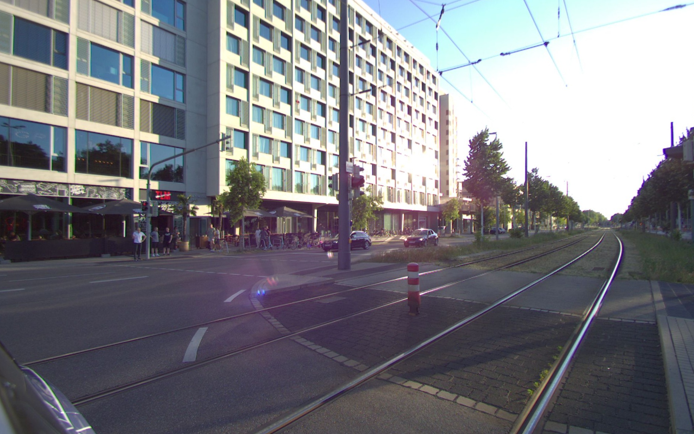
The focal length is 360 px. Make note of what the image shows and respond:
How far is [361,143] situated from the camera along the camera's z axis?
50.2 meters

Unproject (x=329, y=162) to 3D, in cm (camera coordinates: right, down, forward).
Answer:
(-214, -656, 4462)

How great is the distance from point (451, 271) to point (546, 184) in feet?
114

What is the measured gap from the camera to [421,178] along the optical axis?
2575 inches

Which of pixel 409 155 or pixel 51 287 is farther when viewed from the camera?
pixel 409 155

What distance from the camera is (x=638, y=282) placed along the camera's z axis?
30.7 feet

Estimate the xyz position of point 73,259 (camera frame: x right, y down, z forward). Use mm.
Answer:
(-15050, 2277, 19815)

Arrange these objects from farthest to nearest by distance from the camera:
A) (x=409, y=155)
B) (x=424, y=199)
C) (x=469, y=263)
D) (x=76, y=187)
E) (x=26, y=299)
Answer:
(x=424, y=199) > (x=409, y=155) > (x=76, y=187) > (x=469, y=263) > (x=26, y=299)

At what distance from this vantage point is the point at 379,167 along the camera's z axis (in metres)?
53.8

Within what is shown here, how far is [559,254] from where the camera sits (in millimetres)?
19322

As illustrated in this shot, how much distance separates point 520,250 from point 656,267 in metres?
10.9

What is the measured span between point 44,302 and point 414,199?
5940 cm

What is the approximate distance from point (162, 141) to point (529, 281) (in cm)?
2931

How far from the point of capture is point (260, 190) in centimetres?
2568

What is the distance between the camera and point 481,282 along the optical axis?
9.49 m

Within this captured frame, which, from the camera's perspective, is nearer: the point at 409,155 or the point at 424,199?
the point at 409,155

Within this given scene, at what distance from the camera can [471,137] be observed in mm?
25499

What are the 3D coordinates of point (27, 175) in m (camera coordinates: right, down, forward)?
(-20.19, -2.55, 22.73)

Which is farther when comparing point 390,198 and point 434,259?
point 390,198

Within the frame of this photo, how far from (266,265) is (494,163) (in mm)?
16447

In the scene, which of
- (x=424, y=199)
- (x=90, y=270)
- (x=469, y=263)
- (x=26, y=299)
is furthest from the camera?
(x=424, y=199)

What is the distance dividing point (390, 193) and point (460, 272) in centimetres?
4597

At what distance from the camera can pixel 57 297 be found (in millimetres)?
7993
